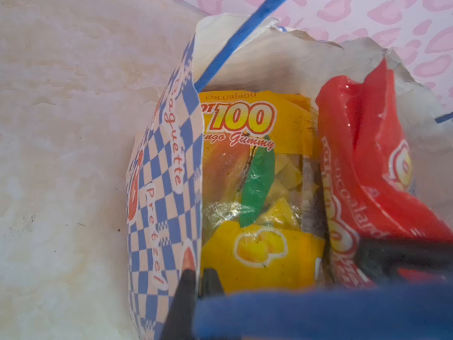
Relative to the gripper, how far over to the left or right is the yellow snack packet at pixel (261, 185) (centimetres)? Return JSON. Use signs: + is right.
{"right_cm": 4.6}
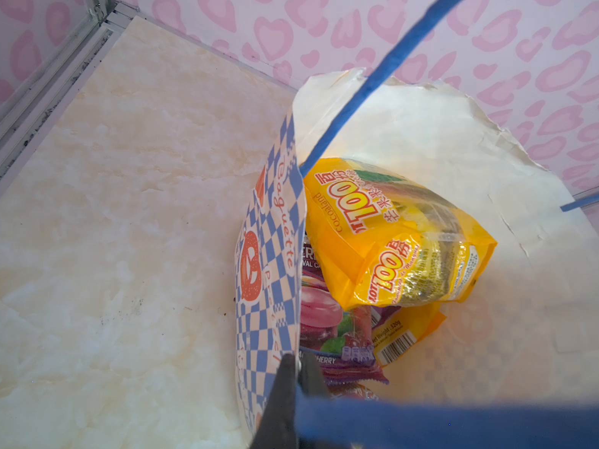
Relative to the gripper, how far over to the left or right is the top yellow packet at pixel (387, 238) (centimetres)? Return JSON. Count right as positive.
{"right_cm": 6.6}
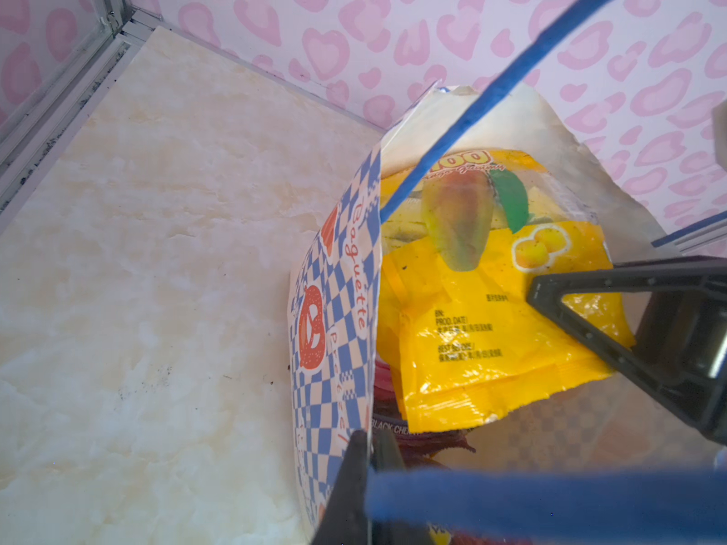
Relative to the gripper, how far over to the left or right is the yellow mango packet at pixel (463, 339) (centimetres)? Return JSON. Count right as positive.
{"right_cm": 4.8}
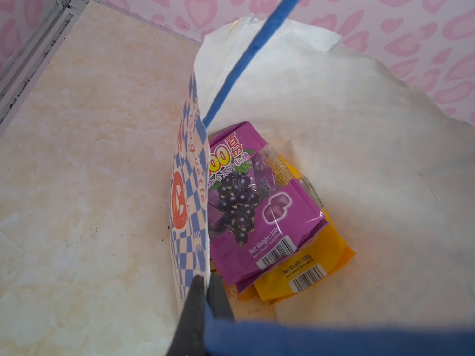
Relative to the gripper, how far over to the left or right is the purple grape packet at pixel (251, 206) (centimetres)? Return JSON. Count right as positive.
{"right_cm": 5.6}
